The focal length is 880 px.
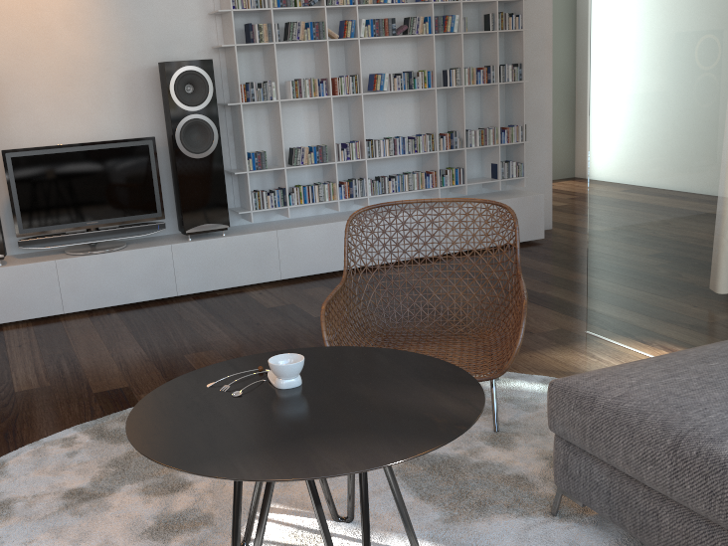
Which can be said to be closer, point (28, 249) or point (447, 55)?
point (28, 249)

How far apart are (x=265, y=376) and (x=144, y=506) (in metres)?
0.66

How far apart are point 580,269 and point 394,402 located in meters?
3.47

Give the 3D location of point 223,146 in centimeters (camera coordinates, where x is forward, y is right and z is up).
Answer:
(545, -86, 77)

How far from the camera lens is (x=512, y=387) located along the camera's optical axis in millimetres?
3367

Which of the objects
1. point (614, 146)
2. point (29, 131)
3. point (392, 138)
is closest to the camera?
point (614, 146)

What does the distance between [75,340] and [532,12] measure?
3.79 m

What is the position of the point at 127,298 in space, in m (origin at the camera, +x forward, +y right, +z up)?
(5.01, -1.35, -0.15)

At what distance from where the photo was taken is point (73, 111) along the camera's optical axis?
16.6 feet

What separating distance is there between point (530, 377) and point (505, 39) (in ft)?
10.9

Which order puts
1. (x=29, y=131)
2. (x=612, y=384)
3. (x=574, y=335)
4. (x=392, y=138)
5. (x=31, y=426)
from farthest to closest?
1. (x=392, y=138)
2. (x=29, y=131)
3. (x=574, y=335)
4. (x=31, y=426)
5. (x=612, y=384)

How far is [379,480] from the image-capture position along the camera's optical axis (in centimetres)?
265

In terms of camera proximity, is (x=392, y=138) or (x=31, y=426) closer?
(x=31, y=426)

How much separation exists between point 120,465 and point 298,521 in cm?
77

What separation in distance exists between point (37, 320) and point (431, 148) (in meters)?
2.67

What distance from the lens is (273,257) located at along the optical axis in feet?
17.5

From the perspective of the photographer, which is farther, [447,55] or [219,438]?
[447,55]

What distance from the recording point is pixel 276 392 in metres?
2.16

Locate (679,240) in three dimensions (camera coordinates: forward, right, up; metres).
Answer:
(3.43, 1.22, 0.12)

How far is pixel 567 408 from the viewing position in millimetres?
2254

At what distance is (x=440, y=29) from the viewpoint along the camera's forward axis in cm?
568

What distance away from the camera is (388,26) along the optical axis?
18.2 feet

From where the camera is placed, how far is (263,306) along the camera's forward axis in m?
4.86
